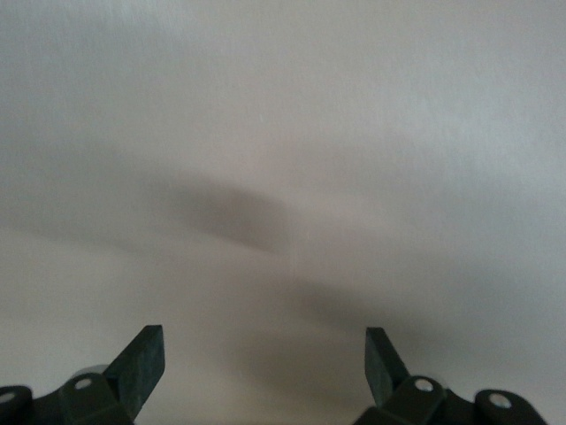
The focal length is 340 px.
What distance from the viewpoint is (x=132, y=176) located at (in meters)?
0.226

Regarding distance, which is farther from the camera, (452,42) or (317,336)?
(317,336)

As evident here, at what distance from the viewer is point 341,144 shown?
221mm

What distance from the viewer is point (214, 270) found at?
0.252m

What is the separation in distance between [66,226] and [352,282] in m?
0.208

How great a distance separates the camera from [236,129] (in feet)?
0.710

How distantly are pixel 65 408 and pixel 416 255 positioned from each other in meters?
0.222

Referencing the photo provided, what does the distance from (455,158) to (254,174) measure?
0.133 meters

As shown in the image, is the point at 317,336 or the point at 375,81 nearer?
the point at 375,81

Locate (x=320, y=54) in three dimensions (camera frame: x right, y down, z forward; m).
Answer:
(0.021, -0.096, 0.202)

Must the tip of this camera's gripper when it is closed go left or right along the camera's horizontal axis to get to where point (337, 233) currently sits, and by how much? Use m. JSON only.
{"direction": "right", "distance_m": 0.047}

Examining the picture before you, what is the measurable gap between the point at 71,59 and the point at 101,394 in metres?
0.191

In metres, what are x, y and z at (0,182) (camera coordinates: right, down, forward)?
(-0.190, -0.022, 0.226)

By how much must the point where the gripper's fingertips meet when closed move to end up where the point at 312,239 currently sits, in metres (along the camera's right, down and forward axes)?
(0.029, -0.046, 0.080)

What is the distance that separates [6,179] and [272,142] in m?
0.178

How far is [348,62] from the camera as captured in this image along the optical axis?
203 millimetres

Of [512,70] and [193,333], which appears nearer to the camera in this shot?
[512,70]

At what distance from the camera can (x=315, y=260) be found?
25.0cm

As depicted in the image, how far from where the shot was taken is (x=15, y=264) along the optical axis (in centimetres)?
24.7

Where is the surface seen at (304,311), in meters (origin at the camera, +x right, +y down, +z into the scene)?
(0.015, 0.073, 0.265)

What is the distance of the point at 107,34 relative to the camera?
0.645 ft

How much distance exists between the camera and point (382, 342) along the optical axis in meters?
0.135

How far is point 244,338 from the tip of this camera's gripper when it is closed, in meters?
0.118

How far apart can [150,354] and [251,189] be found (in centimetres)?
12.3

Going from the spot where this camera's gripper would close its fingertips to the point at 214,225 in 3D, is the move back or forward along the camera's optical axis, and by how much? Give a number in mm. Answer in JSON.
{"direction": "forward", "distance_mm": 75}
